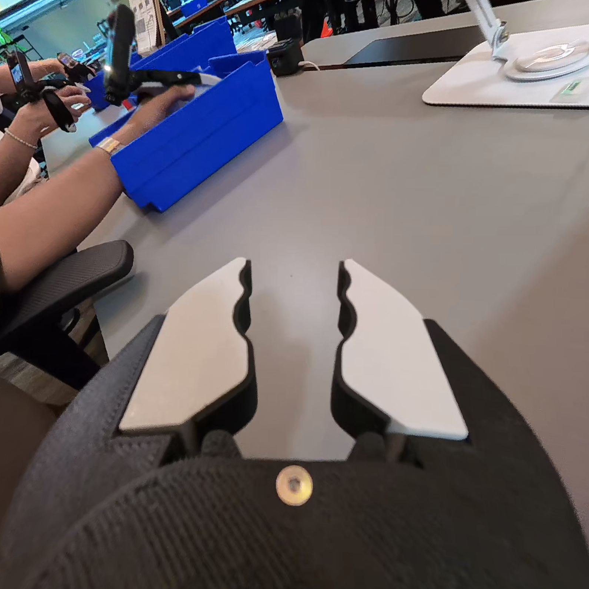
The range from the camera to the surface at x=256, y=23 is 439 centimetres.
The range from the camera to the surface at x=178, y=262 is 36 centimetres.
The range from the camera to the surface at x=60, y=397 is 138 centimetres.
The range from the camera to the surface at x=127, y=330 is 32 centimetres.
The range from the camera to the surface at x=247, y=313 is 11 centimetres.
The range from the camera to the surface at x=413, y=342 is 9 centimetres.
